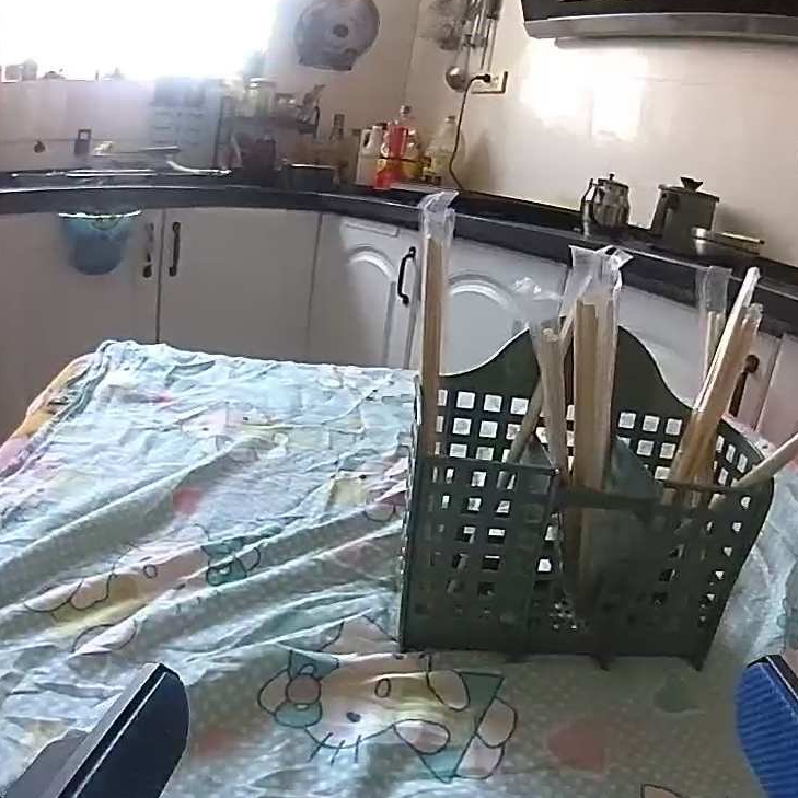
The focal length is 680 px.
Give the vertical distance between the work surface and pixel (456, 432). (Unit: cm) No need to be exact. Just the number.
9
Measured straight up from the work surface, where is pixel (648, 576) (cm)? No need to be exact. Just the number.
5
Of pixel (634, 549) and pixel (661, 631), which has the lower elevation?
pixel (661, 631)
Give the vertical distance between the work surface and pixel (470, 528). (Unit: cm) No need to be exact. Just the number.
7
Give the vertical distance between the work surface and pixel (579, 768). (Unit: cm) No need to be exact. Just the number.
0
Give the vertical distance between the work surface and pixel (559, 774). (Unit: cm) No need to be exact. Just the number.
0
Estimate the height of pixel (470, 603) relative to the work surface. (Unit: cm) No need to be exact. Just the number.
3
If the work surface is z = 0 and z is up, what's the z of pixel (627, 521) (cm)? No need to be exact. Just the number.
8
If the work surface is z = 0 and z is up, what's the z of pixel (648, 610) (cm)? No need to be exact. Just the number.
3
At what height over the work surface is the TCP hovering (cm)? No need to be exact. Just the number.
13
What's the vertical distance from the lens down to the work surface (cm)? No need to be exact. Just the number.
22
